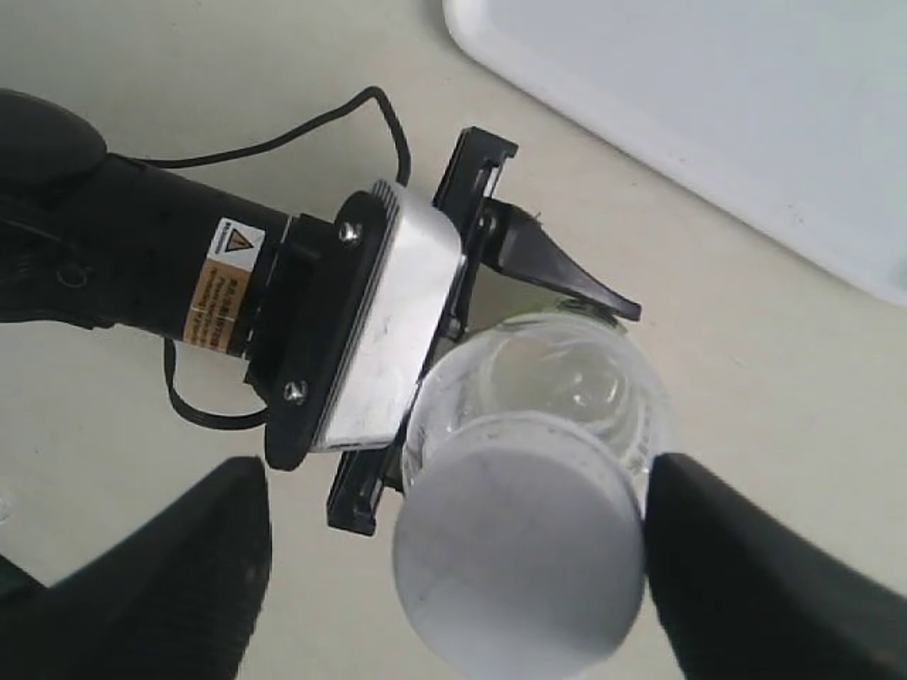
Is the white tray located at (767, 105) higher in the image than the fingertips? yes
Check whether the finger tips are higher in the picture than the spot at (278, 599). yes
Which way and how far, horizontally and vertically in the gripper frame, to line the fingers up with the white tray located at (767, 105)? right: 139 millimeters, up: 51 millimeters
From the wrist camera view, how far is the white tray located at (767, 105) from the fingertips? ~263 millimeters
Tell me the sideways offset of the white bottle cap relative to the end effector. right: 8 millimeters
